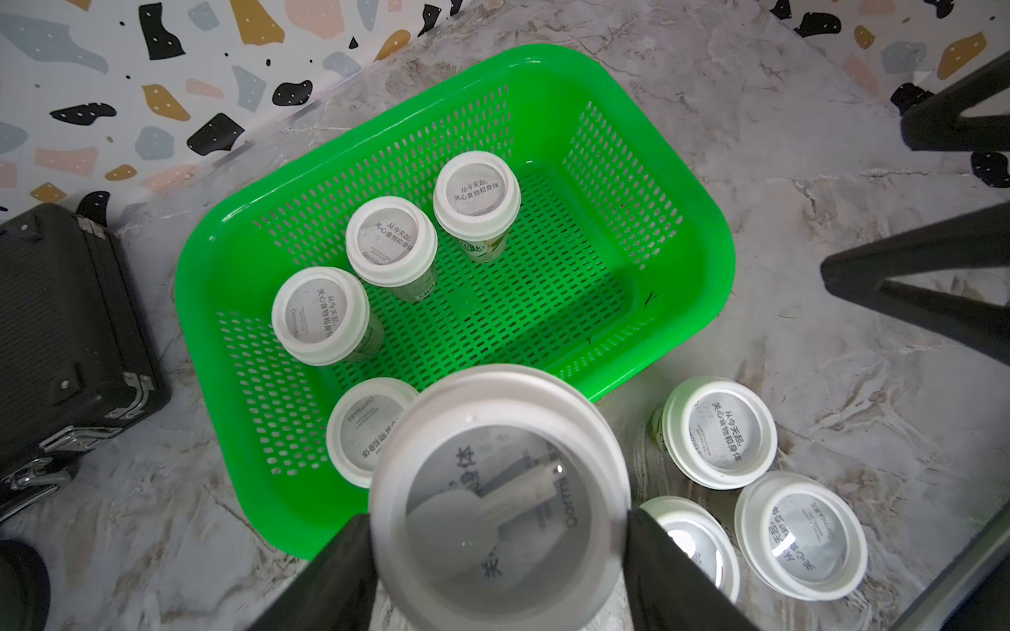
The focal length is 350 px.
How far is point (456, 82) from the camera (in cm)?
29.1
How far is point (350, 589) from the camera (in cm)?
7.6
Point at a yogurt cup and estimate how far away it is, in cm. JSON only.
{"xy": [475, 198], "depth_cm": 28.1}
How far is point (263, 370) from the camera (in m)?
0.279
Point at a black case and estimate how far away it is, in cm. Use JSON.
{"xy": [82, 384], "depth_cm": 27.9}
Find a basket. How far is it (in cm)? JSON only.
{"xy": [608, 281], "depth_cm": 34.0}
